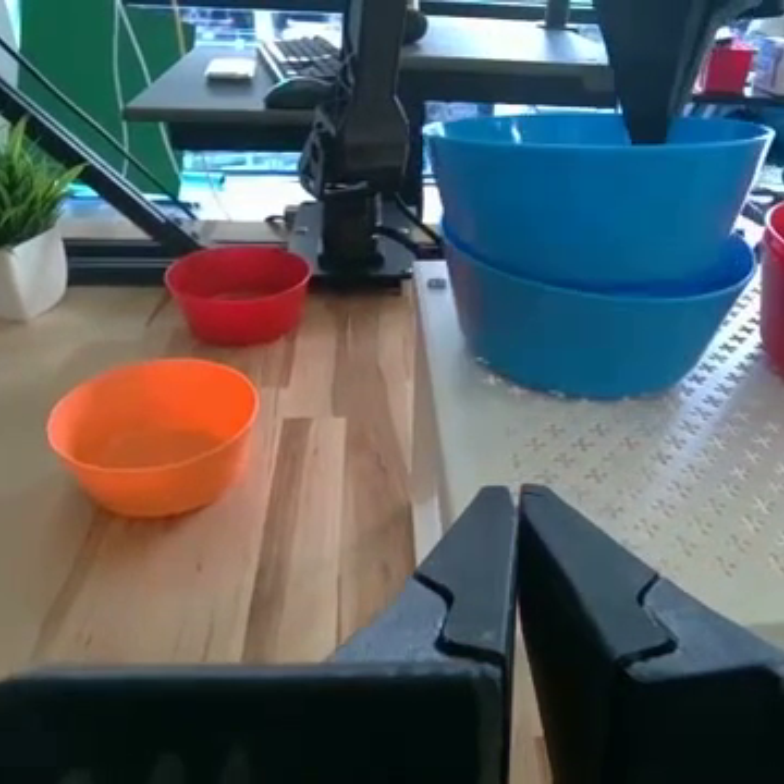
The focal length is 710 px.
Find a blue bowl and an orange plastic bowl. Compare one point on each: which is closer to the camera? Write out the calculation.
Blue bowl: at (593, 214), depth ≈ 20.4 cm
Orange plastic bowl: at (151, 423), depth ≈ 45.7 cm
Depths: 20.4 < 45.7
Closer to the camera: blue bowl
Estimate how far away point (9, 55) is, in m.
0.61
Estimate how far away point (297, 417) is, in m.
0.49
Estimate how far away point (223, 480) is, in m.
0.41
